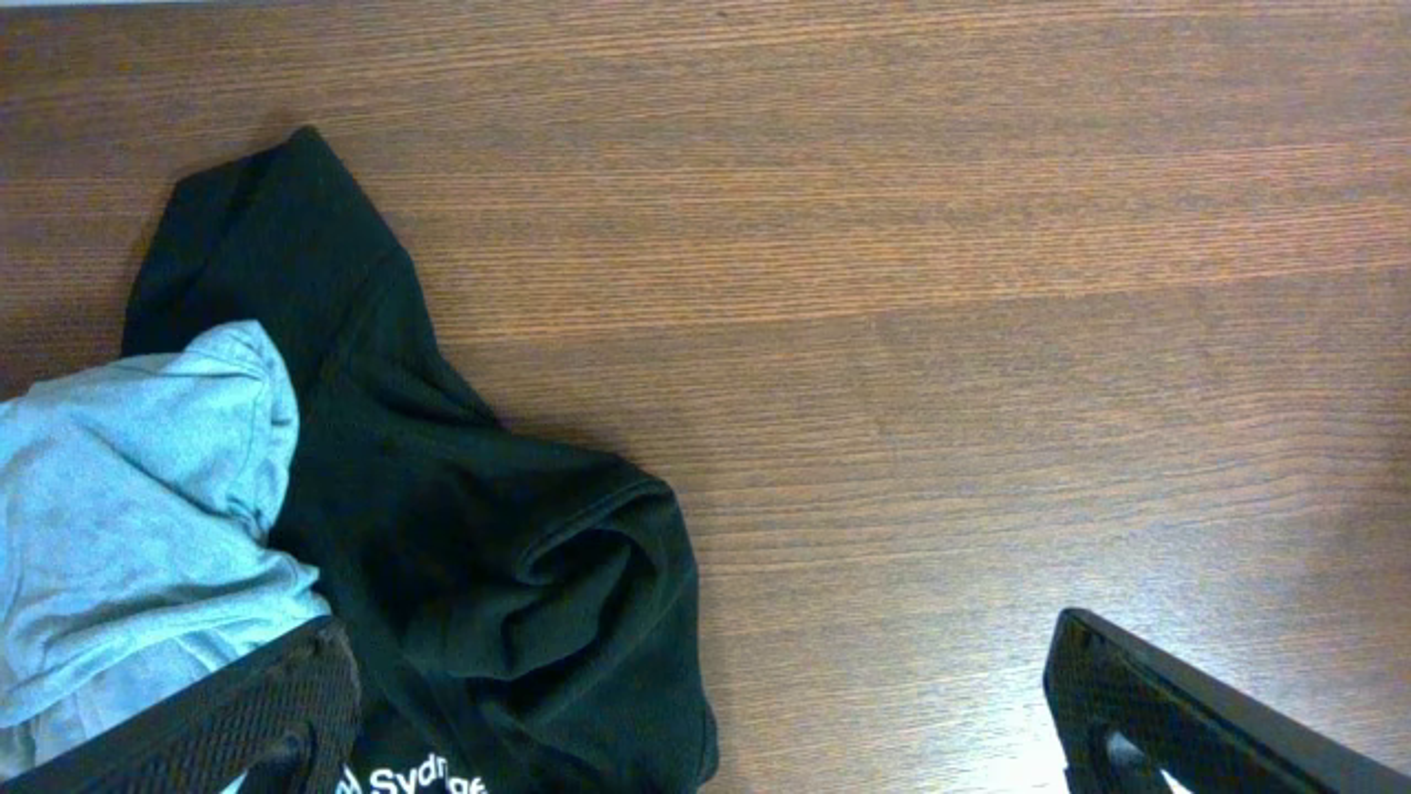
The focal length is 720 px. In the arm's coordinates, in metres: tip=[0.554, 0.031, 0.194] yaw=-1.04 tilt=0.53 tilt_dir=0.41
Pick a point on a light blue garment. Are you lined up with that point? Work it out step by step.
Light blue garment: pixel (148, 592)
Spot straight below the gripper: (670, 522)
Error right in the image: about -0.174 m
Error up in the image: about -0.023 m
Image right, in the arm's axes = (cos(yaw), sin(yaw)) = (cos(-1.04), sin(-1.04)) = (0.506, -0.862)
Image up, in the arm's axes = (-sin(yaw), cos(yaw)) = (0.862, 0.506)
Move = error right * image right + error up * image up = -0.174 * (0.506, -0.862) + (-0.023) * (0.862, 0.506) = (-0.108, 0.138) m
New position = tip + move = (0.554, 0.031) + (-0.108, 0.138) = (0.446, 0.169) m
Distance to move = sqrt((-0.108)^2 + 0.138^2) = 0.175 m
Lined up (within 0.02 m)? 0.175 >= 0.02, so no
